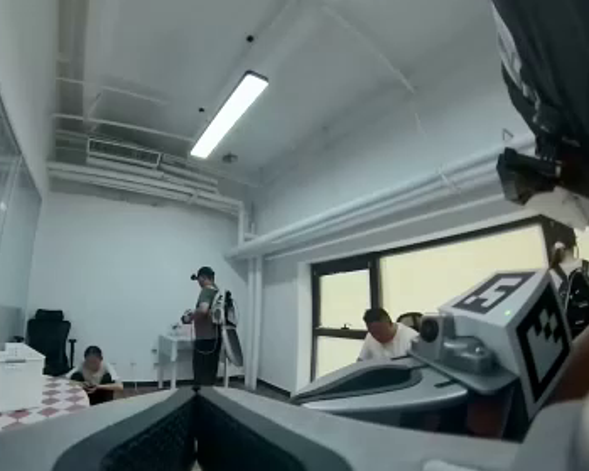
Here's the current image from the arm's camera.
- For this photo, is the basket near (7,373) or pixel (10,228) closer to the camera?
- The basket near (7,373), I think.
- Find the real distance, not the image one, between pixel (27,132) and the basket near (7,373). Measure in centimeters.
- Close to 209.7 centimeters.
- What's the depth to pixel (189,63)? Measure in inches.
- 86.1 inches.
